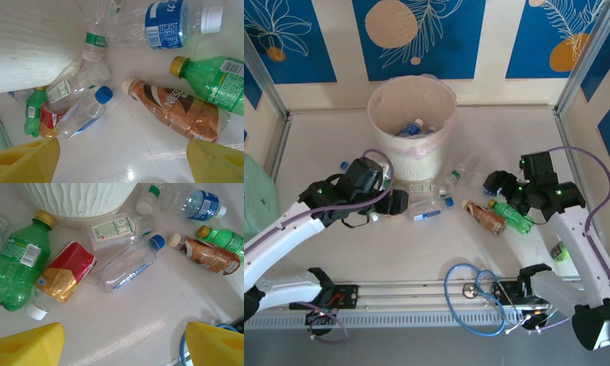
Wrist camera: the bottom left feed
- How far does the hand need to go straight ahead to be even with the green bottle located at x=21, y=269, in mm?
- 122 mm
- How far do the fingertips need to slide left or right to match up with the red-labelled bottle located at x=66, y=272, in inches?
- 3.4 in to the left
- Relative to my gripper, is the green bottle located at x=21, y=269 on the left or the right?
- left
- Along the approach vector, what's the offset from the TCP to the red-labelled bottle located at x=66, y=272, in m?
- 0.134 m
